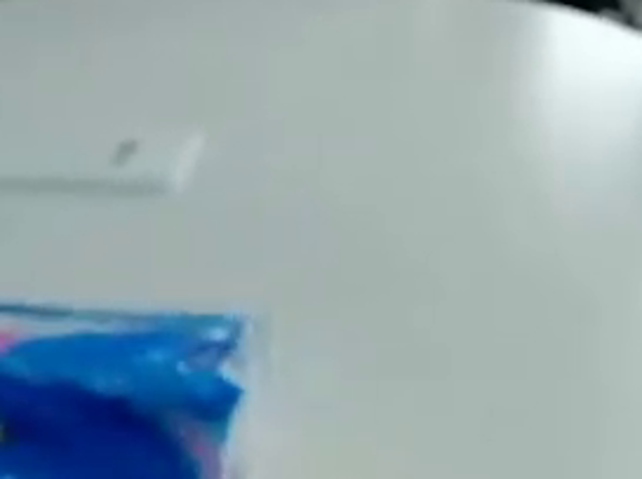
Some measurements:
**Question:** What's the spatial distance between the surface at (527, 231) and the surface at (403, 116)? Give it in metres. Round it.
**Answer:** 0.12 metres

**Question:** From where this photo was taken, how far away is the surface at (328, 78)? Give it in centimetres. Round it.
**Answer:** 37 centimetres

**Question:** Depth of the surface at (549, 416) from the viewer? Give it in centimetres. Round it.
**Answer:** 17 centimetres

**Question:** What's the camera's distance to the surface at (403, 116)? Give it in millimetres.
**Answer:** 330 millimetres

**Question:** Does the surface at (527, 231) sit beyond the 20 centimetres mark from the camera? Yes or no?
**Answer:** yes

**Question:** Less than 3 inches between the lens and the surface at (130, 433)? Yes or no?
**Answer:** no

